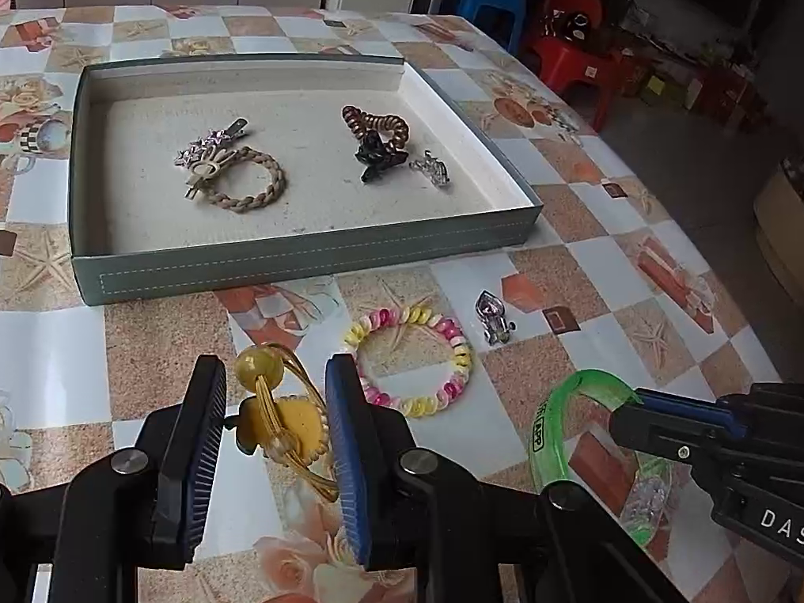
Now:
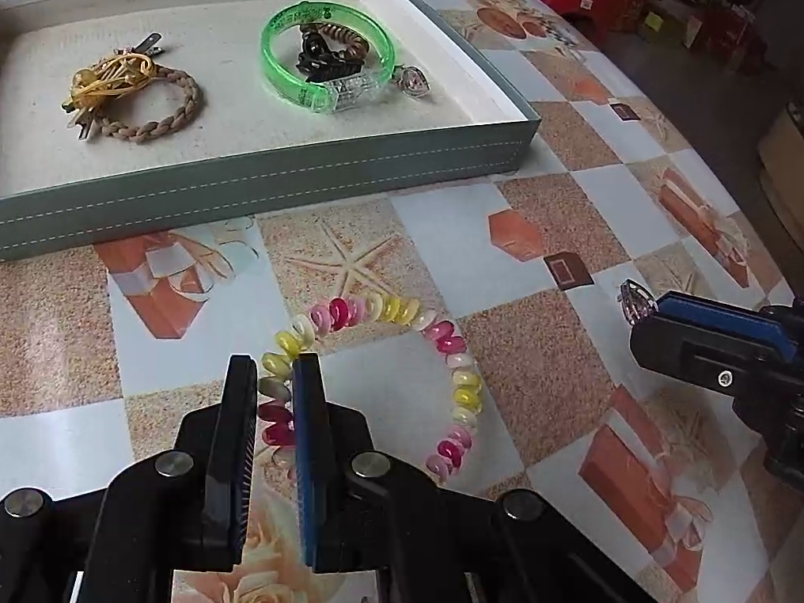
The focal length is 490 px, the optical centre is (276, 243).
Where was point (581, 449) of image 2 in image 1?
[569, 447]
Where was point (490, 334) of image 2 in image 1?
[502, 364]
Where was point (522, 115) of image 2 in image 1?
[529, 200]
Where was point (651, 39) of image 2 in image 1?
[653, 103]
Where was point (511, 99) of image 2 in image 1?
[520, 186]
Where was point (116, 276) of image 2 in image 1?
[235, 315]
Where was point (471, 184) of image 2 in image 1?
[489, 254]
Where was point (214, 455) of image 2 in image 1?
on the gripper
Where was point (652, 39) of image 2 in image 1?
[654, 102]
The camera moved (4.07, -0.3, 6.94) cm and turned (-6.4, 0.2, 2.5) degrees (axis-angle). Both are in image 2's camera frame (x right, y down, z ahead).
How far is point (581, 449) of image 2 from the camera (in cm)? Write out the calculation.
Match in image 1: (569, 447)
Lens distortion: too large to triangulate
Depth by eye ≈ 15.2 cm
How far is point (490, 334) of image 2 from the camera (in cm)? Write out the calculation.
Match in image 1: (502, 364)
Lens distortion: too large to triangulate
Depth by eye ≈ 18.2 cm
